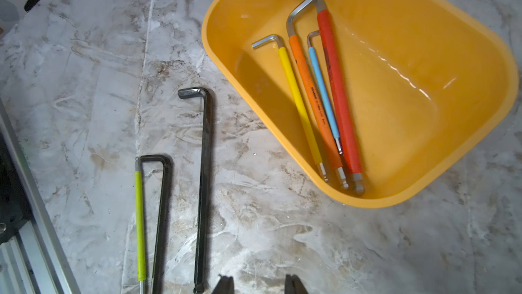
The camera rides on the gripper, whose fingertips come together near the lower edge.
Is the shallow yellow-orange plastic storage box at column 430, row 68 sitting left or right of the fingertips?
right
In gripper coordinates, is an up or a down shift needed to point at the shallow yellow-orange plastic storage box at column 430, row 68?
up
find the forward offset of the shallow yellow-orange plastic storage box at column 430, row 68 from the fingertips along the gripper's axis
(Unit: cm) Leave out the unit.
15.6
